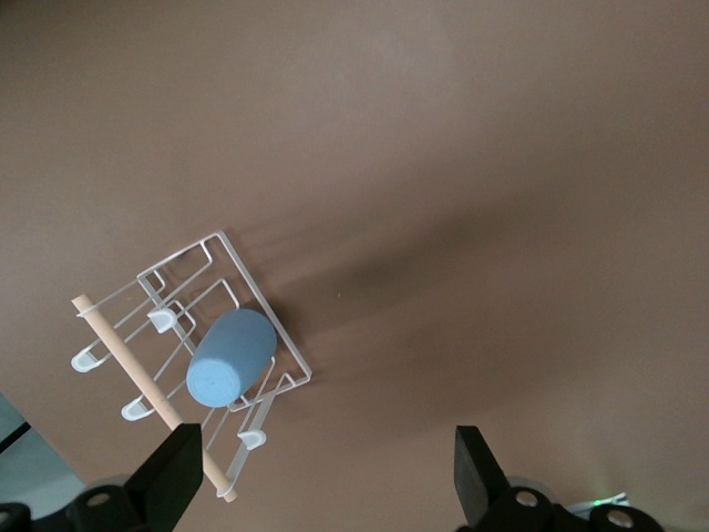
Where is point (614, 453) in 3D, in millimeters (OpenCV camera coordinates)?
(350, 250, 581)

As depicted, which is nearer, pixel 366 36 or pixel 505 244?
pixel 366 36

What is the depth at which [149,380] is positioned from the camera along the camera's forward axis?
1.313 feet

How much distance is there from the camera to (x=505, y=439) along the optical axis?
1.931 feet

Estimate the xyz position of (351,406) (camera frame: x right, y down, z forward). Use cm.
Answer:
(-0.9, 18.7, 59.2)

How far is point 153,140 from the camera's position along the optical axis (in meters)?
0.483

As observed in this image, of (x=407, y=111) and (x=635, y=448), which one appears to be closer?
(x=407, y=111)

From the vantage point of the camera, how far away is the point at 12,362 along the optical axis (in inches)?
24.39

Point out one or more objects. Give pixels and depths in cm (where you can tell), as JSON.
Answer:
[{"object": "light wooden rod", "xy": [140, 374], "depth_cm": 39.4}, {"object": "light-blue cup", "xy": [229, 357], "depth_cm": 43.1}, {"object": "white wire rack", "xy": [238, 277]}]

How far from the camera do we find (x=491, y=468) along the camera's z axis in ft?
0.388

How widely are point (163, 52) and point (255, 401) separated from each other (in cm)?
43.1

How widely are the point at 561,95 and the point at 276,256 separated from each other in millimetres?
354

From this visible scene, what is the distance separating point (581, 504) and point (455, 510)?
0.180m

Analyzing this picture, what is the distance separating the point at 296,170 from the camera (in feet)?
1.576

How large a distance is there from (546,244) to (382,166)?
20.5 centimetres

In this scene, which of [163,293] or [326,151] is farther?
[163,293]

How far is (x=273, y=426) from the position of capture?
618 mm

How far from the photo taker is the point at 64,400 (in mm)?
636
